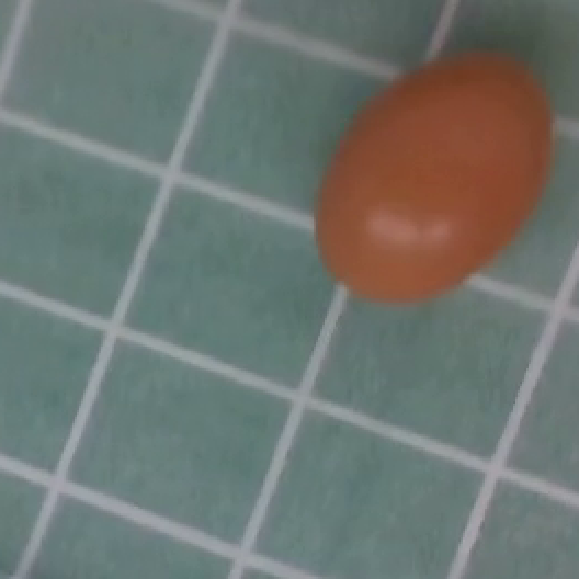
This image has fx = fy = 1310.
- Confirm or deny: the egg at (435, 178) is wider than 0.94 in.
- Yes.
